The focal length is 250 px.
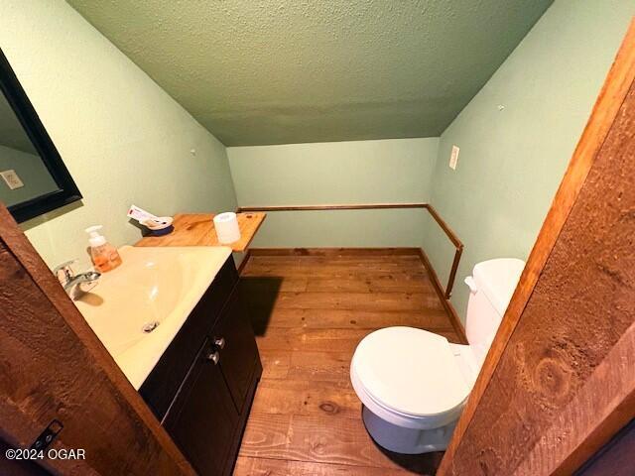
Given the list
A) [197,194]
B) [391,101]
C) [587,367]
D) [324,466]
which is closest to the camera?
[587,367]

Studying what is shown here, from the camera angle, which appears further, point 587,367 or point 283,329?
point 283,329

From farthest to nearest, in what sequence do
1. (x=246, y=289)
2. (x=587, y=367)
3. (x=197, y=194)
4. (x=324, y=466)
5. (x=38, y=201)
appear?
(x=246, y=289), (x=197, y=194), (x=324, y=466), (x=38, y=201), (x=587, y=367)

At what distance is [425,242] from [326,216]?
940mm

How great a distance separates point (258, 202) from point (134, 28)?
1455 millimetres

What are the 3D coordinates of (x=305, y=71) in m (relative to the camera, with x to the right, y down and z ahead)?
(-0.06, -0.81, 1.20)

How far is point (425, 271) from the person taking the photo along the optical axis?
7.18ft

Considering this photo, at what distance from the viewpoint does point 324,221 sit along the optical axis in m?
2.37

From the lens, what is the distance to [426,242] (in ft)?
7.36

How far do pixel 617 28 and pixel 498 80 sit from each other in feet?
1.77

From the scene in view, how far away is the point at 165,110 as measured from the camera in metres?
1.38

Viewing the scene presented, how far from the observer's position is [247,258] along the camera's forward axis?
2.51 meters

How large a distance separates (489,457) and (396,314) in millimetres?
1322

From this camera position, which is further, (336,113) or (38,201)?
(336,113)

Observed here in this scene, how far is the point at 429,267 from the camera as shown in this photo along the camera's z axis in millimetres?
2129

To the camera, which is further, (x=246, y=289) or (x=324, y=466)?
(x=246, y=289)

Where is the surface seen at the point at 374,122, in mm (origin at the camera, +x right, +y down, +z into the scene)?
(389, -788, 1674)

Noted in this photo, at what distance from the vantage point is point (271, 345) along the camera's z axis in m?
1.62

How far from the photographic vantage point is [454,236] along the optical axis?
1637 mm

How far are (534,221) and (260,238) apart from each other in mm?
2112

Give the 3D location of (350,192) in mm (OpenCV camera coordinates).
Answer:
(296, -402, 2188)

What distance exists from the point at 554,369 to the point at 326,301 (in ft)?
5.43

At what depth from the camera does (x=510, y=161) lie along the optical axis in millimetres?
1086
